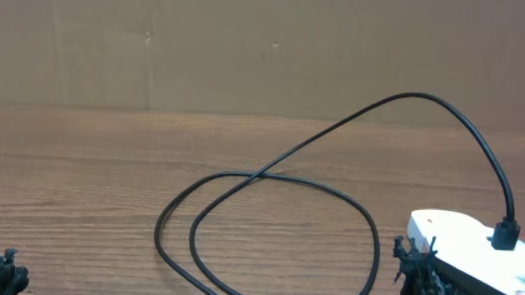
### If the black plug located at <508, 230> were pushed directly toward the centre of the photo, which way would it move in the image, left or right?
left

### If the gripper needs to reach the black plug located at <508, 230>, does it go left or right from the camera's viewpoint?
right

